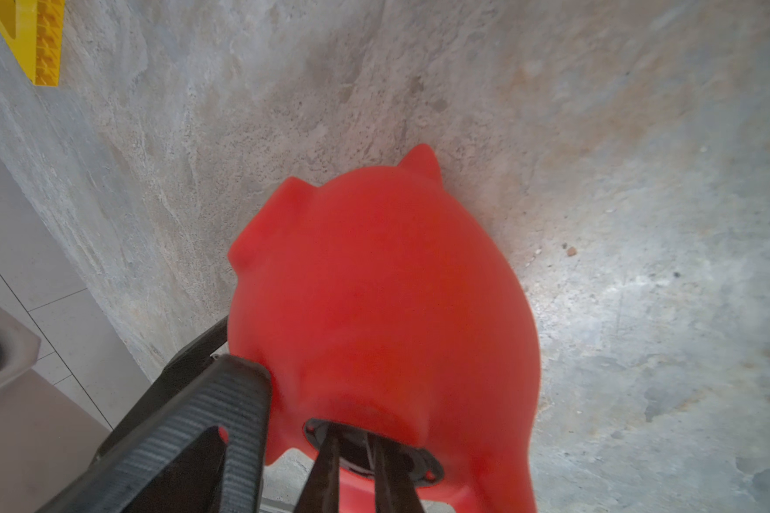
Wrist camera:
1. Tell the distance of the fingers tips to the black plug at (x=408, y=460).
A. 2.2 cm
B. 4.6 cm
A. 2.2 cm
